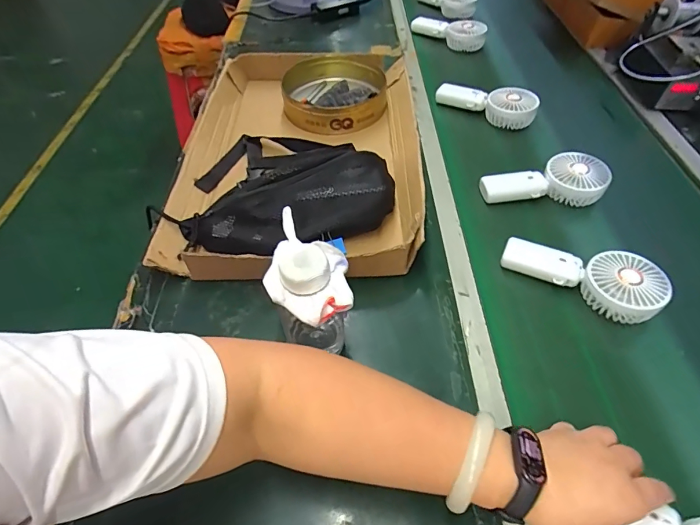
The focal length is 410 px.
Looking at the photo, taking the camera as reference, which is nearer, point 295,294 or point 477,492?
point 477,492

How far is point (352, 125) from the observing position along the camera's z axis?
0.698m

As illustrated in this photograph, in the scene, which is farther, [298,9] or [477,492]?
[298,9]

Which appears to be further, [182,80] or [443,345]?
[182,80]

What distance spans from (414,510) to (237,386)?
20.9cm

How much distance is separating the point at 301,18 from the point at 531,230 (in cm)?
77.3

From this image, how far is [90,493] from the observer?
213mm

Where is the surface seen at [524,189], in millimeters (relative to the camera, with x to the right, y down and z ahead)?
(261, -110, 608)

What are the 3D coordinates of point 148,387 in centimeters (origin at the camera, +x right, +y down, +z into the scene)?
(-11.1, 6.9, 22.4)

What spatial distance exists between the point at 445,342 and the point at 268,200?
0.923 ft

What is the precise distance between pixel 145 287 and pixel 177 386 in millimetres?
315

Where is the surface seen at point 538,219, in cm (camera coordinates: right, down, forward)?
(28.3, -6.4, 61.1)

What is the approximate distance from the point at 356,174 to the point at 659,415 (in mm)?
442

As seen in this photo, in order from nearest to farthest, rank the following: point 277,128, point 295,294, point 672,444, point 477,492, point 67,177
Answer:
point 477,492, point 295,294, point 672,444, point 277,128, point 67,177

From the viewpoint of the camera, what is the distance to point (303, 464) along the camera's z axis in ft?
0.985

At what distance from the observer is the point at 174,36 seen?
125.4 centimetres

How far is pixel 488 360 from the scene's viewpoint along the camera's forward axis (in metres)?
0.453

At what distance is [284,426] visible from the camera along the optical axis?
0.285m

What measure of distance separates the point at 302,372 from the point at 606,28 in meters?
1.024

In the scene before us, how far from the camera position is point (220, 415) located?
0.254 m

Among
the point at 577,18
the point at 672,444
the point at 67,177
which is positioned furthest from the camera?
the point at 67,177

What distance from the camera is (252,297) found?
50.0 cm

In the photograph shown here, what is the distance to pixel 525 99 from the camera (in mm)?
723
